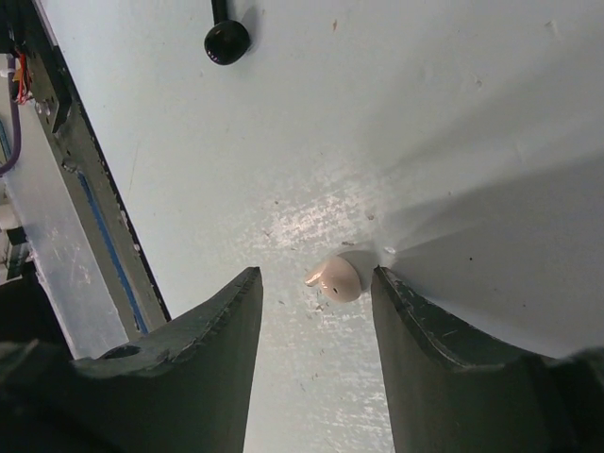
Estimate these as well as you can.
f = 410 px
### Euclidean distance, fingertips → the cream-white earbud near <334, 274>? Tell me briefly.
Close to 12 millimeters.

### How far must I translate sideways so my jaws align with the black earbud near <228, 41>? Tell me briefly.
Probably 35 millimeters left.

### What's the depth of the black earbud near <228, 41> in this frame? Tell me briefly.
Roughly 159 millimeters from the viewpoint.

